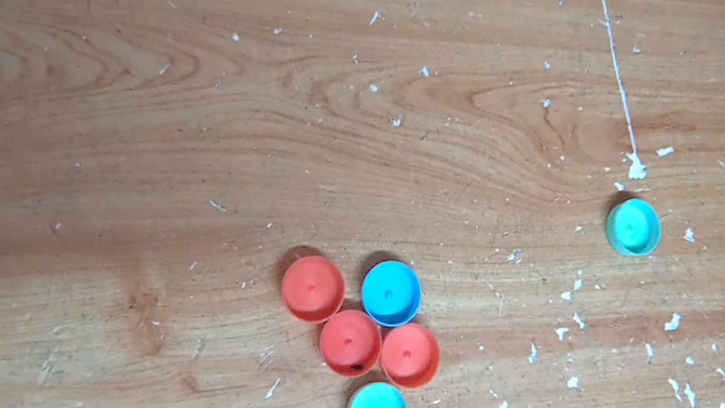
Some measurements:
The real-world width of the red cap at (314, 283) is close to 2.6 cm.
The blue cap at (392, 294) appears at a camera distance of 25.1 cm.
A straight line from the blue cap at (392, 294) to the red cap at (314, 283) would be 3.5 cm long.
